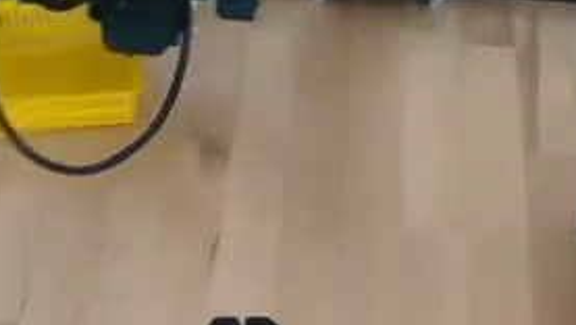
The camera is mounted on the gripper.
<question>Q: distance between the spot at pixel (x=493, y=73) and the spot at pixel (x=479, y=169) (metres)?</question>
<answer>0.103 m</answer>
<question>Depth to the spot at pixel (x=375, y=201), please. In metres, please.</question>
<answer>0.567 m</answer>
<question>What is the distance between the camera and the spot at pixel (x=493, y=73) (metres)?</question>
<answer>0.645 m</answer>
<question>Estimate how far from the lens the spot at pixel (x=479, y=169) is. In metres, please.</question>
<answer>0.591 m</answer>
<question>In the actual world, the spot at pixel (x=506, y=263) is how far from the spot at pixel (x=541, y=136) (metres)?</question>
<answer>0.126 m</answer>
<question>The spot at pixel (x=375, y=201) from the spot at pixel (x=105, y=121), distance (metres)?</question>
<answer>0.236 m</answer>
